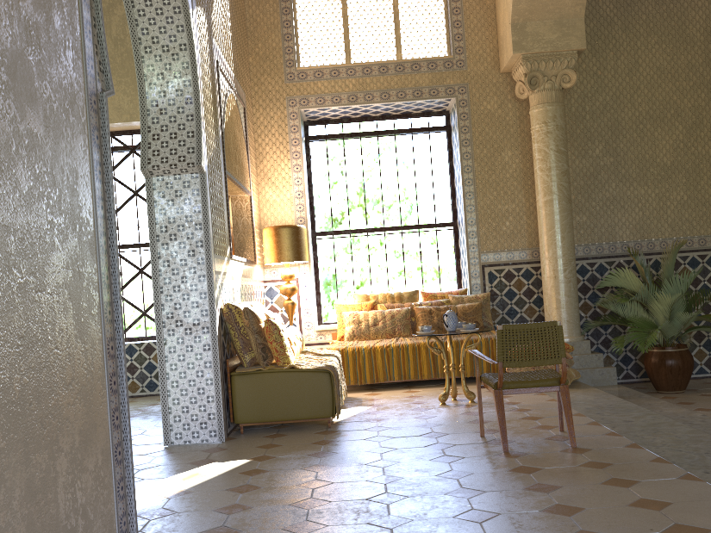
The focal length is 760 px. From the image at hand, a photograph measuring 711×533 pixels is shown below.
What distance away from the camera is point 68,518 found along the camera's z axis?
4151mm

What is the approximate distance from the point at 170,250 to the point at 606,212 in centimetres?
832

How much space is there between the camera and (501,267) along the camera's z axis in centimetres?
1371

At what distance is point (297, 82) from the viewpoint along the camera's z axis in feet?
45.4

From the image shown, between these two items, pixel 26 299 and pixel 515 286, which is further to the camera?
pixel 515 286

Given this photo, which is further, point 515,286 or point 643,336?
point 515,286

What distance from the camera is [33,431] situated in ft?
12.5

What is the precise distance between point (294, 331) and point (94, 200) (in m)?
6.10

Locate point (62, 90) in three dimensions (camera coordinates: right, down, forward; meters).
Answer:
(-1.76, -1.05, 4.60)

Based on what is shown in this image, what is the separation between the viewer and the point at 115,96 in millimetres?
13848

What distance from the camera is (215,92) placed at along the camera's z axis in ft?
32.9

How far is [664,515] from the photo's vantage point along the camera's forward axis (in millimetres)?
4988

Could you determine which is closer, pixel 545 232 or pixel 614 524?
pixel 614 524

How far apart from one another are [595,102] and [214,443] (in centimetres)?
927

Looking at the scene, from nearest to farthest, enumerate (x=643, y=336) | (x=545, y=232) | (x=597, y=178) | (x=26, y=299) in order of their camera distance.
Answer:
1. (x=26, y=299)
2. (x=643, y=336)
3. (x=545, y=232)
4. (x=597, y=178)

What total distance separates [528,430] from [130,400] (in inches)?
304

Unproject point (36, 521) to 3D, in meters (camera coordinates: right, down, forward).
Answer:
(-1.59, 1.27, 3.76)

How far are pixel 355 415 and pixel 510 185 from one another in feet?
19.1

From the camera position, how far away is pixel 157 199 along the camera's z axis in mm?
8748

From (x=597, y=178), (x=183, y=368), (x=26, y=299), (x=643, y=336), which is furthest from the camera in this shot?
(x=597, y=178)

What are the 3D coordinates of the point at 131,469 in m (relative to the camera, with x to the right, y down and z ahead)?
(-1.54, 1.40, 5.20)

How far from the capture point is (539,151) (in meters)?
12.9

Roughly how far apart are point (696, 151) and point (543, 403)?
6.58 m
